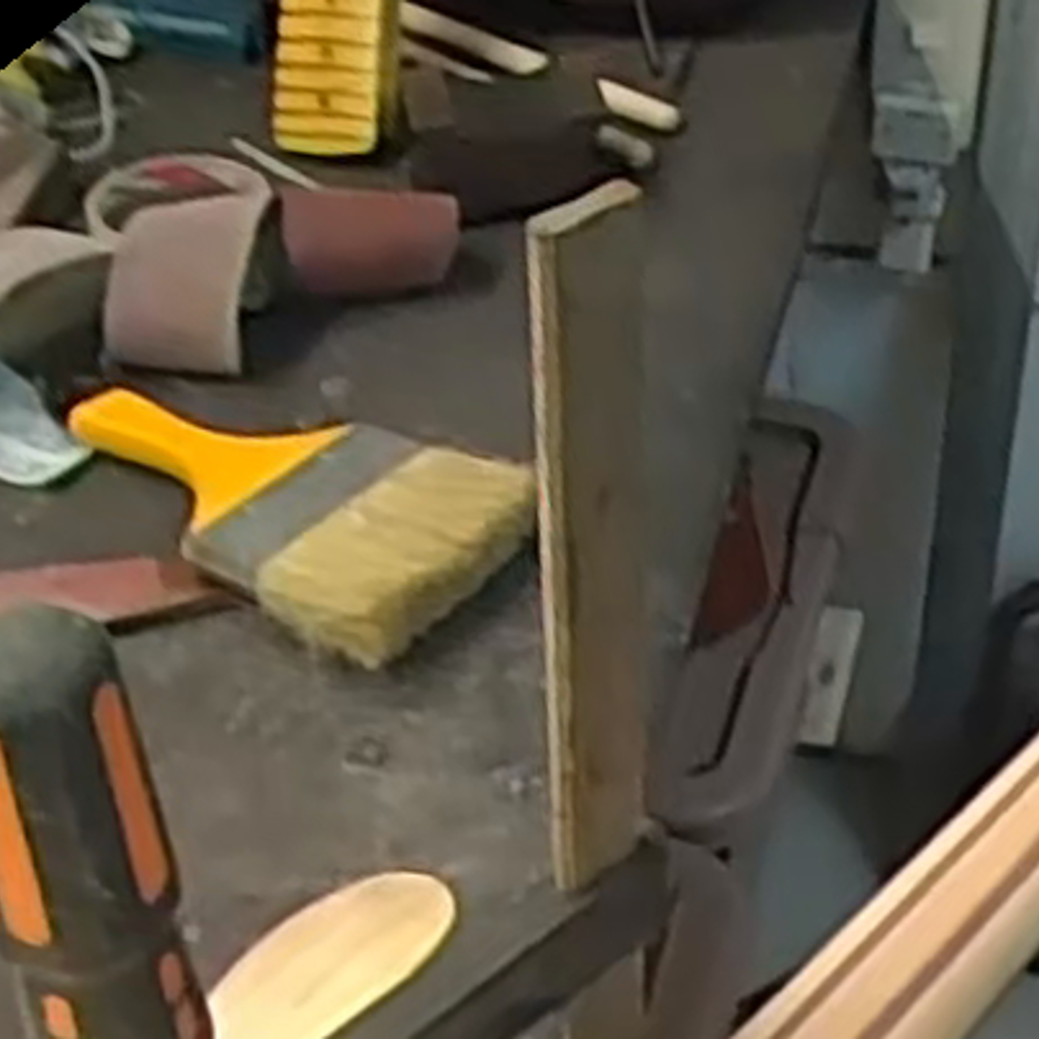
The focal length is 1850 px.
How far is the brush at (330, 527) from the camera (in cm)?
70.6
